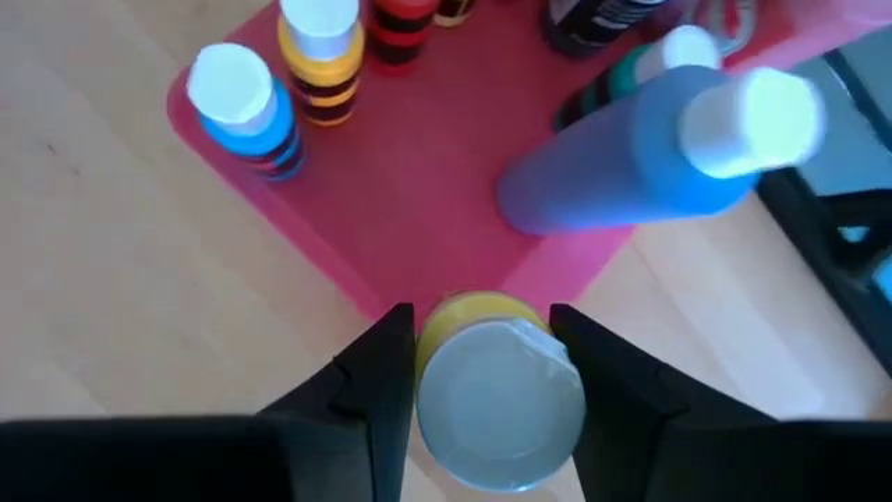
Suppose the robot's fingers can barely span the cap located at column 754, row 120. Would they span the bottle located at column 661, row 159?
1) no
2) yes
1
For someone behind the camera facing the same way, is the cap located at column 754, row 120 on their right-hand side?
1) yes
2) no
1
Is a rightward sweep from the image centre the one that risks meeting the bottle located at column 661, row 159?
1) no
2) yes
2
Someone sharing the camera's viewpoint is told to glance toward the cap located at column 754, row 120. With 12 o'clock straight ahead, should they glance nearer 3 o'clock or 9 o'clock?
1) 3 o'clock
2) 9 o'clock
1
